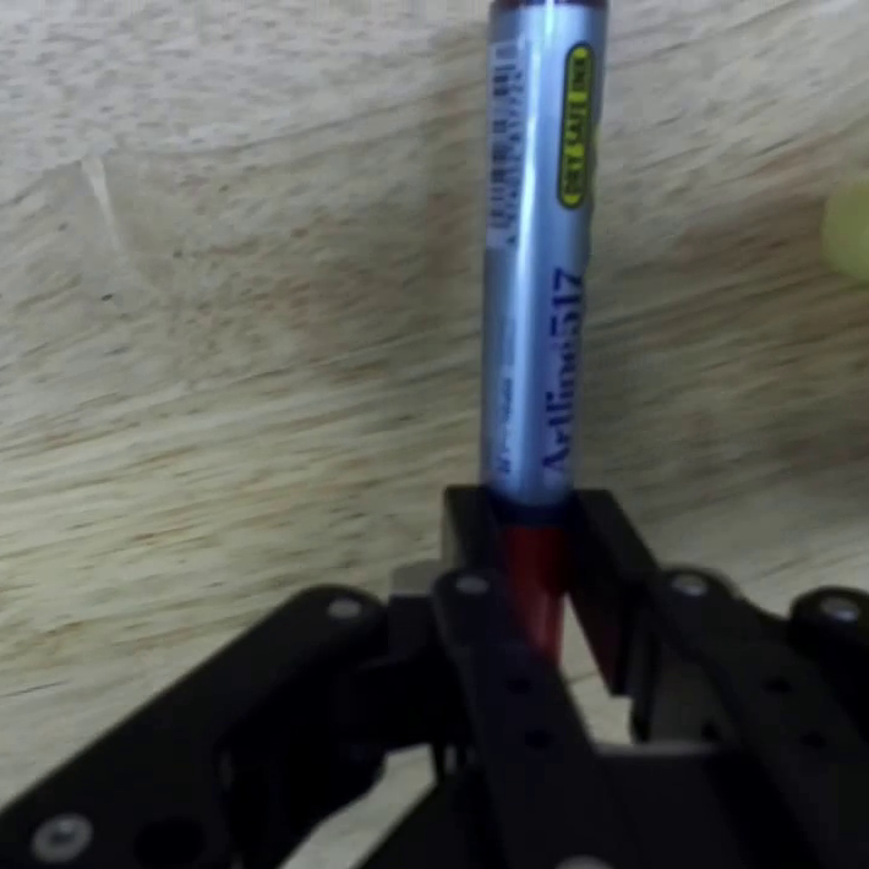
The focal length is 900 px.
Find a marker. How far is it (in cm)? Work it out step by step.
Pixel: (550, 187)
Edges: (484, 320), (581, 325)
Apparent size = sqrt((581 - 484)^2 + (325 - 320)^2) = 97 px
Physical size ≈ 1.6 cm
Distance = focal length * physical size / apparent size = 900 * 1.6 / 97 = 14.8 cm
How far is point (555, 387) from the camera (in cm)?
15.6
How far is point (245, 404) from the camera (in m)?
0.195
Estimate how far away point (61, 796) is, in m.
0.087
